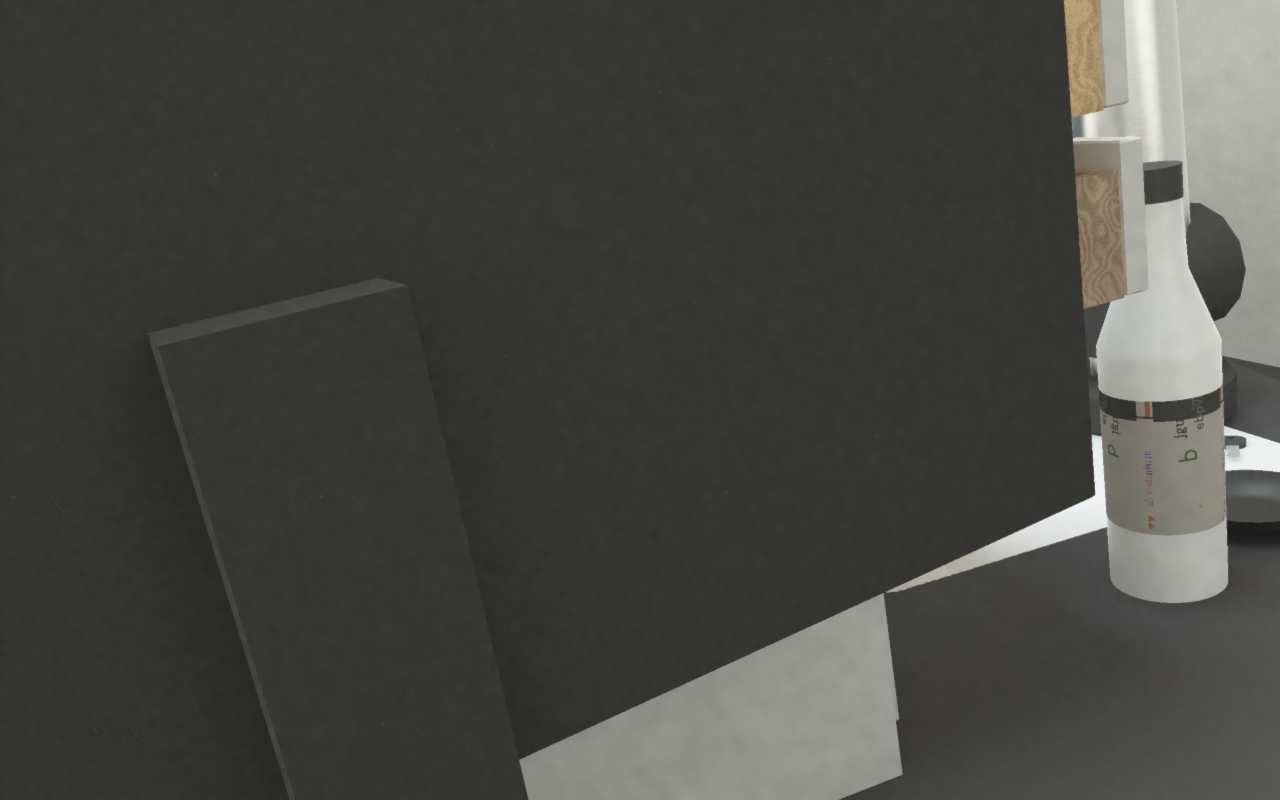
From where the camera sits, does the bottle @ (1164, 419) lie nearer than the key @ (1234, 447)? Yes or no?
yes
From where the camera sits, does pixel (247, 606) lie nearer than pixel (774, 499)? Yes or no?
yes
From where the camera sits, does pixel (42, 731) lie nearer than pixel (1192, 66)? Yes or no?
yes
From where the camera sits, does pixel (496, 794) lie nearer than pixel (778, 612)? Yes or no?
yes
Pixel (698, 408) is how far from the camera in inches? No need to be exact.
13 inches
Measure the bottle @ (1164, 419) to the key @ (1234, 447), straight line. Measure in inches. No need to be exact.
10 inches
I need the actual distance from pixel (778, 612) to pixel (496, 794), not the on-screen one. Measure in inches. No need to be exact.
4 inches
